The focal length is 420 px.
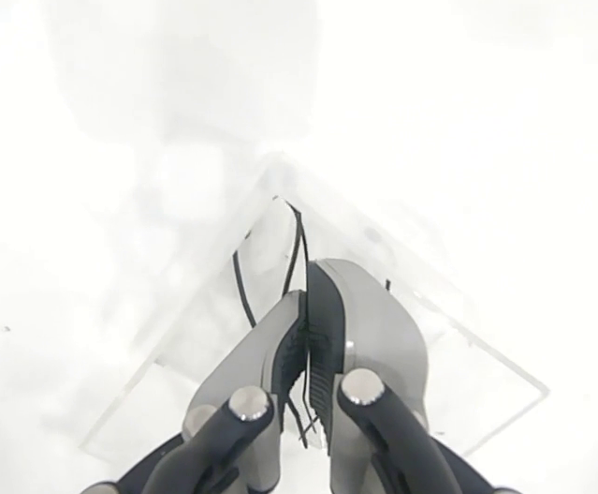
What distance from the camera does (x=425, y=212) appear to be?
13.1cm

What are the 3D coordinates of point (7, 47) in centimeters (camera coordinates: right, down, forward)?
(-7.4, -5.0, 11.3)

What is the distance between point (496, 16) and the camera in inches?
4.43

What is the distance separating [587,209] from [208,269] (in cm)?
12.2

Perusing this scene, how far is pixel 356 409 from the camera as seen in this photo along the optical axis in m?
0.074

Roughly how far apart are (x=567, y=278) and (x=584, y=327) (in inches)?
0.93

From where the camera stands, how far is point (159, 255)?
13.5 centimetres

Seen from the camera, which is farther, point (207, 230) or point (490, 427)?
point (490, 427)

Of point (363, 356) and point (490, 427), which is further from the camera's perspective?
point (490, 427)

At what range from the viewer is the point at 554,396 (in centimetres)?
16.1

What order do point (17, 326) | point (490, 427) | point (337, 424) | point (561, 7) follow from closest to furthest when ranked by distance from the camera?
point (337, 424), point (561, 7), point (17, 326), point (490, 427)

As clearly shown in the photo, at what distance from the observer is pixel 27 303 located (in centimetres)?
14.1

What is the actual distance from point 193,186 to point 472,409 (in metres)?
0.137

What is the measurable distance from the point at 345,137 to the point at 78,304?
10.3 cm

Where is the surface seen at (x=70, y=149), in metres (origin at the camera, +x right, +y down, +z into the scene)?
(-0.065, -0.027, 0.123)

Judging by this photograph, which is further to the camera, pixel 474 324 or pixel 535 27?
pixel 474 324

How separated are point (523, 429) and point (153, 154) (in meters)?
0.177

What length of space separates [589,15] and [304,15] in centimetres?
7.3

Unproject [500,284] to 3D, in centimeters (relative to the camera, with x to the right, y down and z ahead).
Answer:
(6.9, 1.4, 14.1)

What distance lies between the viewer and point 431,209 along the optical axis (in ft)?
0.430

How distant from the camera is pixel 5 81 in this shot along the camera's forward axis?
0.116m

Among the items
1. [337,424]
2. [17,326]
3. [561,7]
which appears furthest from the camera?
[17,326]

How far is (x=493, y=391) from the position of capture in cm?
15.9
